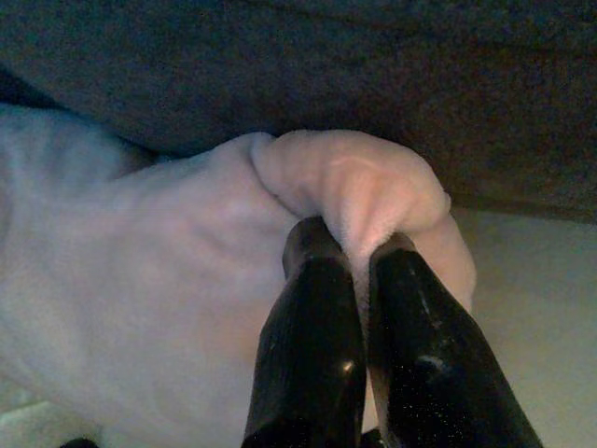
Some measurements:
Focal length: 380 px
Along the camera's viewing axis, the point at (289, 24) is 7.6 cm out.
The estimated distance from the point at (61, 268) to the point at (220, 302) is 7.3 cm.
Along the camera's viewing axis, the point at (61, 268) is 14.5 cm out.
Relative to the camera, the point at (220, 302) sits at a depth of 11.7 cm.
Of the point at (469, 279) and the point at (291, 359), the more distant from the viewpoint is the point at (469, 279).
